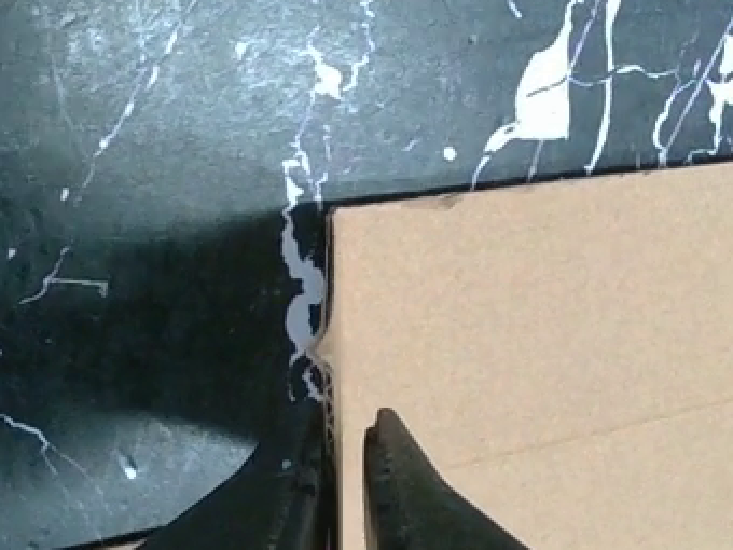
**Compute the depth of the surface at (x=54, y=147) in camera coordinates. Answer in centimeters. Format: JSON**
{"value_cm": 14.9}

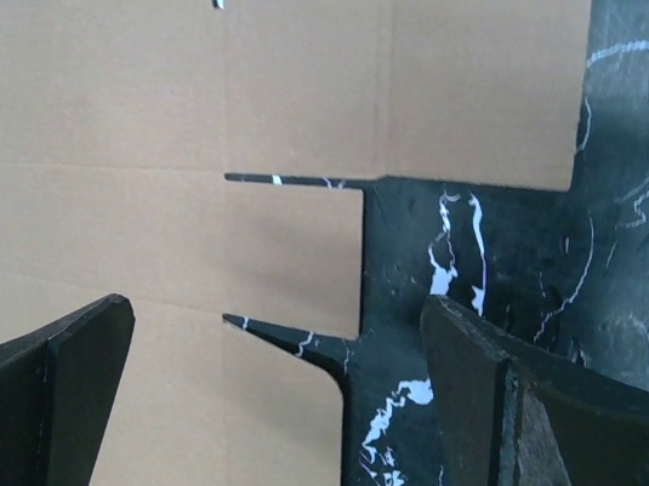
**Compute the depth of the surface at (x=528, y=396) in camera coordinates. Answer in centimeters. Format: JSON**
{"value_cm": 8.3}

